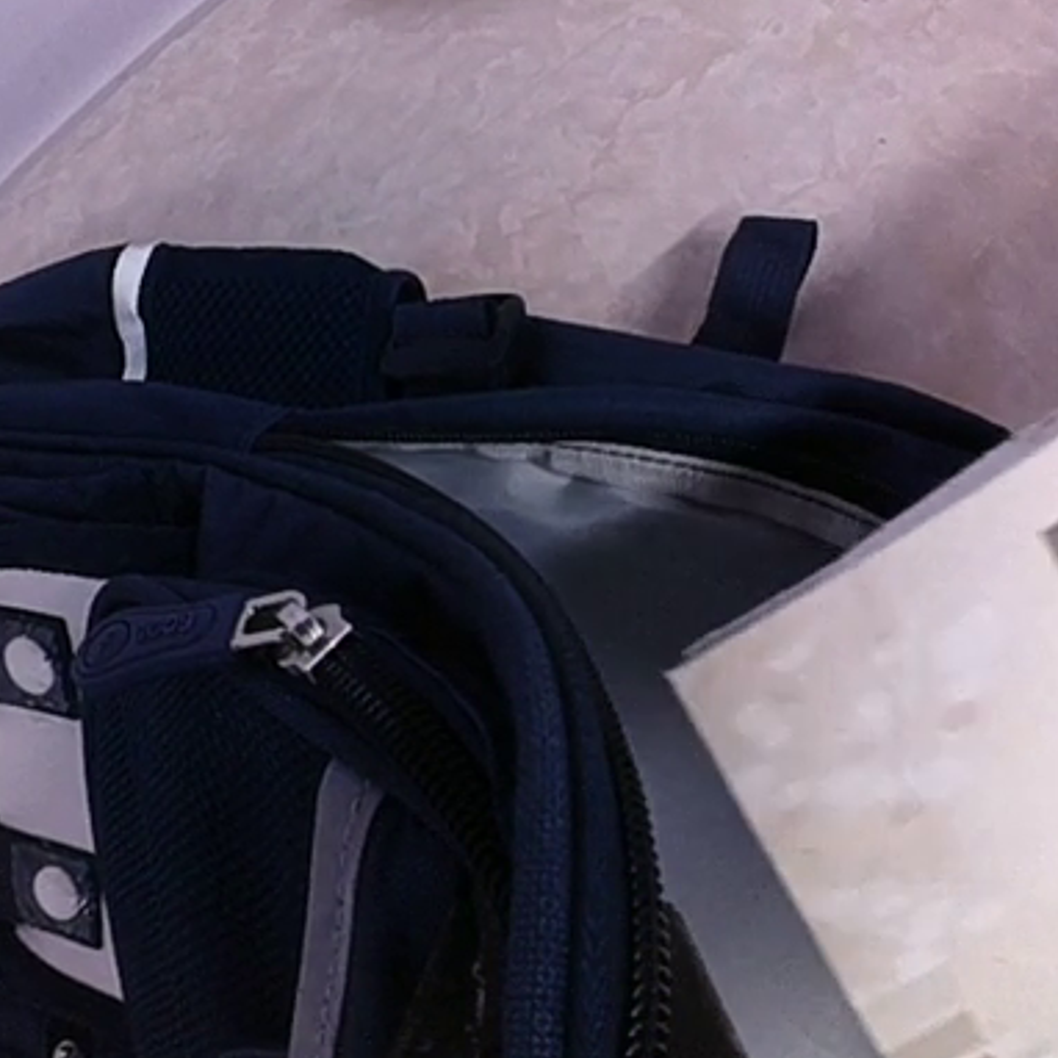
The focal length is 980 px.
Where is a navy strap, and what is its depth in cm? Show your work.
Position in the image: (765, 261)
Opposite edges: (719, 271), (795, 296)
Size in the image = √((795 − 719)² + (296 − 271)²) = 80 px
Real size ≈ 2.5 cm
Distance = focal length × real size / size in the image = 980 × 2.5 / 80 = 30.6 cm
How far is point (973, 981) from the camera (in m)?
0.12
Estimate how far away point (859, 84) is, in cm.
33.0
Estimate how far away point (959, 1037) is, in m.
0.12
